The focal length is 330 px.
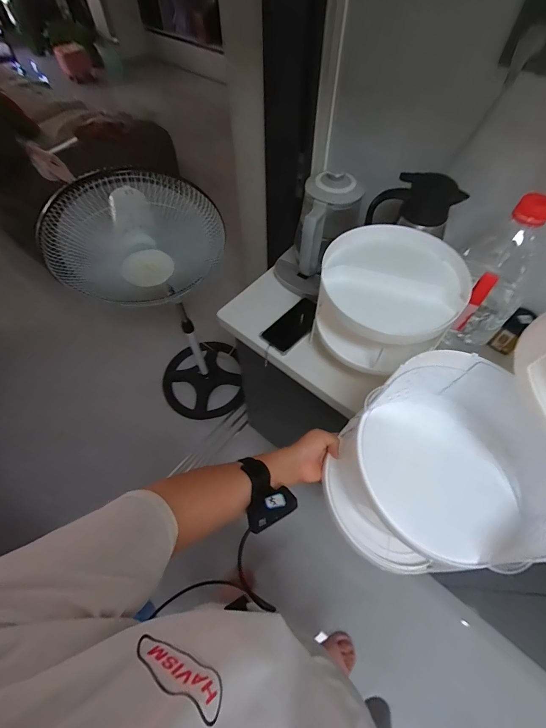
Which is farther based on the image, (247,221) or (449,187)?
(247,221)

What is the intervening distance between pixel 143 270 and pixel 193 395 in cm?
86.4

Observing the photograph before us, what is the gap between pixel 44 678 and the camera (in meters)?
0.176

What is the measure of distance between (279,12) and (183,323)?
887 mm

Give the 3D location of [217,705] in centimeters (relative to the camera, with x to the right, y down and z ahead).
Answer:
(-3.6, 22.0, 21.3)

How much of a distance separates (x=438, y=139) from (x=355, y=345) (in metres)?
0.460

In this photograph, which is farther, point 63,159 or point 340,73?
point 63,159

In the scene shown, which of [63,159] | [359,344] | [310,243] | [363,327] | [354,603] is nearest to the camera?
[363,327]

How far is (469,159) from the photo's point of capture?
0.587m

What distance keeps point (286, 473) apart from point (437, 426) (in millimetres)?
230

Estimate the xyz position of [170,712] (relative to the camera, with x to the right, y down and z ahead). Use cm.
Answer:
(-5.9, 20.2, 19.1)

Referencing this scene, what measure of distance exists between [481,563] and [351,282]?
1.385 ft

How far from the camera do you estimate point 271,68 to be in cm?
67.7

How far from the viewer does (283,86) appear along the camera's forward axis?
69.5 cm

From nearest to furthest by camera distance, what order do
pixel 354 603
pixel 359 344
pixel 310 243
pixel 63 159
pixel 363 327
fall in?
pixel 363 327
pixel 359 344
pixel 310 243
pixel 354 603
pixel 63 159

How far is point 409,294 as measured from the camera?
1.812 ft

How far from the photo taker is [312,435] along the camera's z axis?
540mm

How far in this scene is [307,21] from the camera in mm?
589

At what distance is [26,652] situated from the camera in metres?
0.181

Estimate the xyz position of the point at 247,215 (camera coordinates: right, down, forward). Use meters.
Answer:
(-0.081, -0.470, 1.047)

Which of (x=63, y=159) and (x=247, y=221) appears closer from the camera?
(x=247, y=221)

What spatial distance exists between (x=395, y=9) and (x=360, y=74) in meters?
0.097

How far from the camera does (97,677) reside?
194 millimetres
